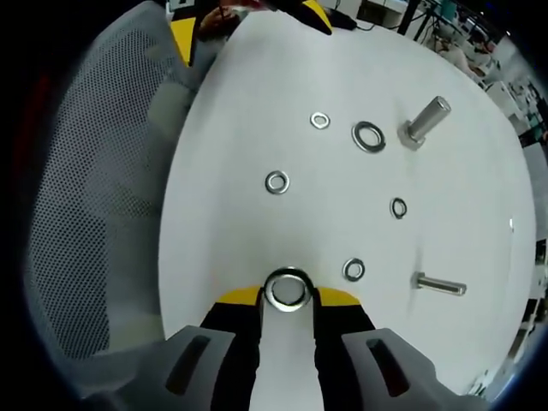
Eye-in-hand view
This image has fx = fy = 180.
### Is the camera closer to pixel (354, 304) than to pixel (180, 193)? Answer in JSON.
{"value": true}

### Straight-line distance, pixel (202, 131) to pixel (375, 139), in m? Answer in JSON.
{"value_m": 0.169}

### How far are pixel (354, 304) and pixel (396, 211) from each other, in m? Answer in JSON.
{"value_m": 0.100}

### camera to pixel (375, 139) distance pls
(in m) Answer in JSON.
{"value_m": 0.149}

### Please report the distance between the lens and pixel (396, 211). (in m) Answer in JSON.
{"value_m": 0.137}

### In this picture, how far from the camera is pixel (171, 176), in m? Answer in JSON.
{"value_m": 0.150}

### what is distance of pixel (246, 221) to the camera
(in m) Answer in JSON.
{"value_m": 0.140}

